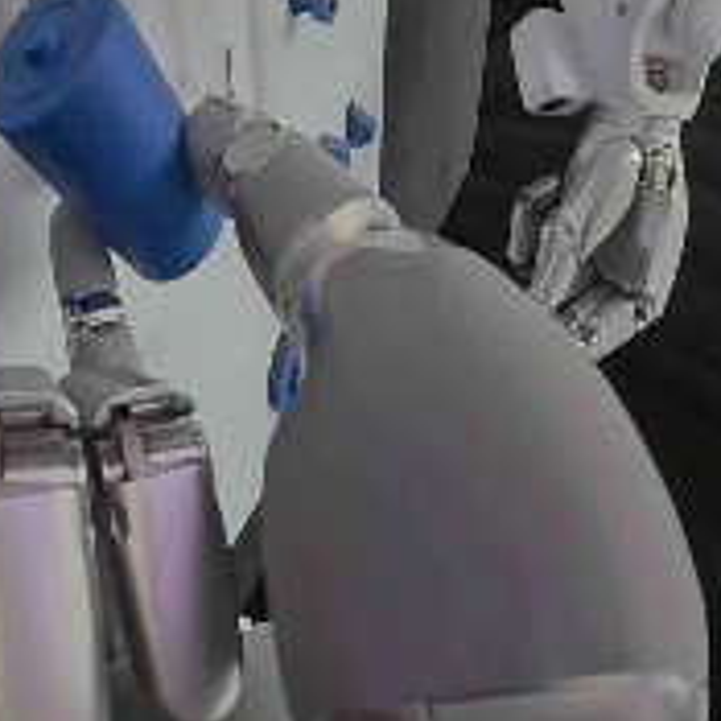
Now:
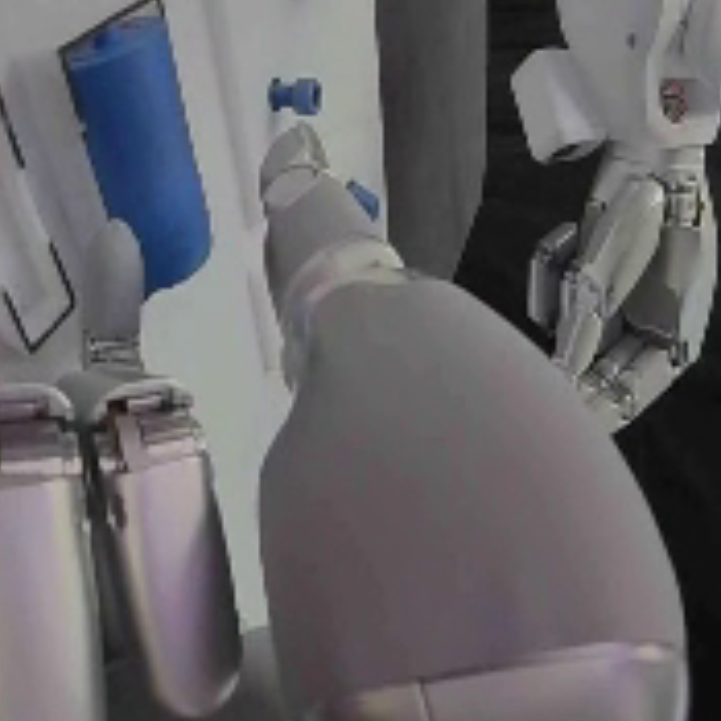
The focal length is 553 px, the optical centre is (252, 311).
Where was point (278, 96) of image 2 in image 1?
[297, 2]
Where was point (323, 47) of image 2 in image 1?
out of view
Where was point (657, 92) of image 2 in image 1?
[642, 63]
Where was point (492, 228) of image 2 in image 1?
[478, 202]
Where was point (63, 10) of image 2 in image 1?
out of view
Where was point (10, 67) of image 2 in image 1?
out of view
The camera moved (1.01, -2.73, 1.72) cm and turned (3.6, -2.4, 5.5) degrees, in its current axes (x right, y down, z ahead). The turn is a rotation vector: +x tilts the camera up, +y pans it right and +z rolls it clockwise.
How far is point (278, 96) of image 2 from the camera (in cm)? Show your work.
In image 1: (297, 2)
Lens distortion: too large to triangulate
Depth ~ 22.6 cm
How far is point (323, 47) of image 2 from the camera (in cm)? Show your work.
In image 1: out of view, so can't triangulate
Depth ~ 26.4 cm
